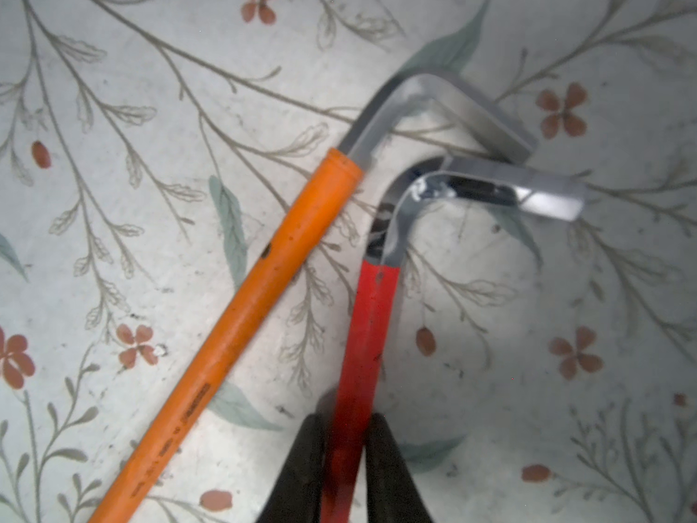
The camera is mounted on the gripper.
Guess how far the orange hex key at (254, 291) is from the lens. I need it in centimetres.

8.6 centimetres.

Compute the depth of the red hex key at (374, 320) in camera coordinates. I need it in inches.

3.3 inches.

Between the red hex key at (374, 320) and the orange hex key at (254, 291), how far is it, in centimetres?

3.4 centimetres.

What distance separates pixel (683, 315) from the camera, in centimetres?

8.6 centimetres.

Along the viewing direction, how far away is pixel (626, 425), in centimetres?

9.1 centimetres.

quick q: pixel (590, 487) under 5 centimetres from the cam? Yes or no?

No.

